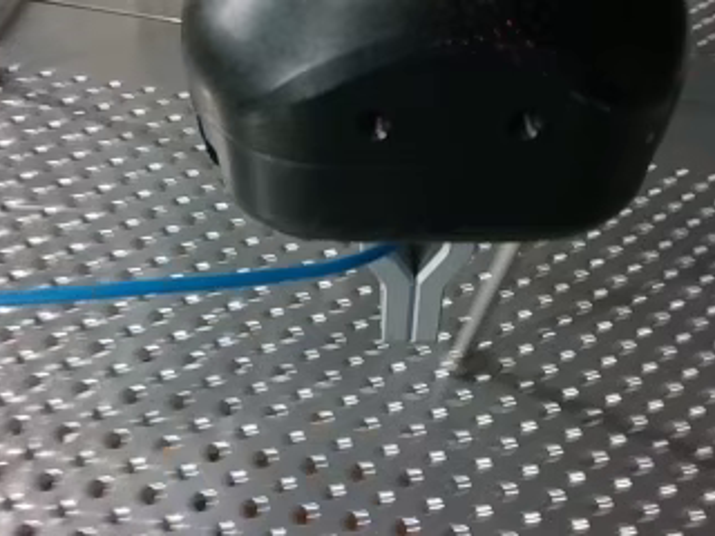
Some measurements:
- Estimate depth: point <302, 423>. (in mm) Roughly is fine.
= 286
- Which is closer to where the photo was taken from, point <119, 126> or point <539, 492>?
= point <539, 492>
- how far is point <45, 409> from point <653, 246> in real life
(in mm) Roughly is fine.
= 310
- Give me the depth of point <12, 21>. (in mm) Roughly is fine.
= 423
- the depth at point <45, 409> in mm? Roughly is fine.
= 278
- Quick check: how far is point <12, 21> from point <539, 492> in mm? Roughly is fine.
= 404
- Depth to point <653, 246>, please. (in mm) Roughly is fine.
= 370
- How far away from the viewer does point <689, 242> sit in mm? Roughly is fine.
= 374
